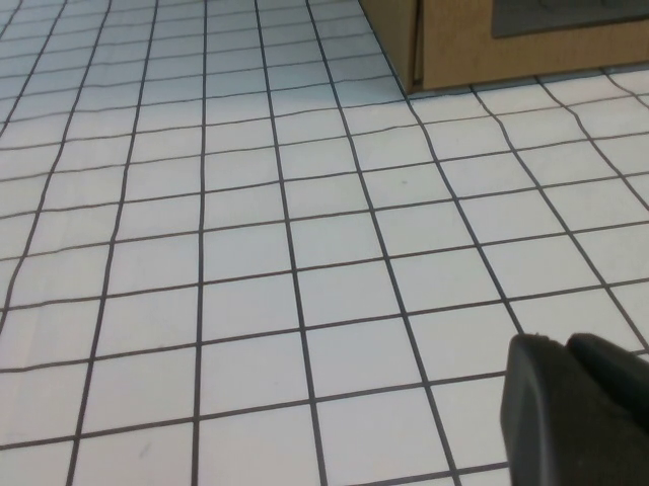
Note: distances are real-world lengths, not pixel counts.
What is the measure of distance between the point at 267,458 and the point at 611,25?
367 millimetres

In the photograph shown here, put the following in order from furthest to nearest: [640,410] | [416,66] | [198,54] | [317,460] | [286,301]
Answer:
[198,54], [416,66], [286,301], [317,460], [640,410]

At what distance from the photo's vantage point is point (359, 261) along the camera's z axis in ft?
1.032

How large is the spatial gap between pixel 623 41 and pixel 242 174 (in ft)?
0.913

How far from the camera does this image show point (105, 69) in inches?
19.62

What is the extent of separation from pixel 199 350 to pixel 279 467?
0.228 feet

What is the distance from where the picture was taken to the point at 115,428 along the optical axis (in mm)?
251

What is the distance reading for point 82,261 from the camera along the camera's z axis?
1.074ft

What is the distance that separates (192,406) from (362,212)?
0.146 m

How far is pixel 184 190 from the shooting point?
1.213ft

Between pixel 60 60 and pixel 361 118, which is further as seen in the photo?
pixel 60 60

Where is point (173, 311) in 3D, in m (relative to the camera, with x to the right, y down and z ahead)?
(-0.070, 0.029, 0.297)

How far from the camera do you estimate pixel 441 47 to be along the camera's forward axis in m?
0.409

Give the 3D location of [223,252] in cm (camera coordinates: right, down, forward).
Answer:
(-5.0, 0.1, 32.6)

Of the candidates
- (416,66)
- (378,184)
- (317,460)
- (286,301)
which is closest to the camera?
(317,460)

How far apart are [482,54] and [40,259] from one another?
1.001ft

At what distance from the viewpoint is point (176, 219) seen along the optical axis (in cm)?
35.0

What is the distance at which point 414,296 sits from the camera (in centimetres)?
29.5

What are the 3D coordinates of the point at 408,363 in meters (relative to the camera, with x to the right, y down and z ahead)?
(0.039, 0.049, 0.266)

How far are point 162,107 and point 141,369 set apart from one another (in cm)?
23.6

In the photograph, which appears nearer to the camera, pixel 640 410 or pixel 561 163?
pixel 640 410

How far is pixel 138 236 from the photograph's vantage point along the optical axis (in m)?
0.341

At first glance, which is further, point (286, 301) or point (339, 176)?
point (339, 176)
